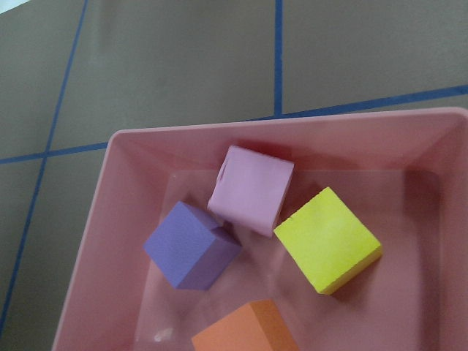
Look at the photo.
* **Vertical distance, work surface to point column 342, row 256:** 0.07 meters
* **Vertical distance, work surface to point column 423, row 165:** 0.03 meters
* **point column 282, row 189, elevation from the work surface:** 0.06 meters
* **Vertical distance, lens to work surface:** 0.35 meters
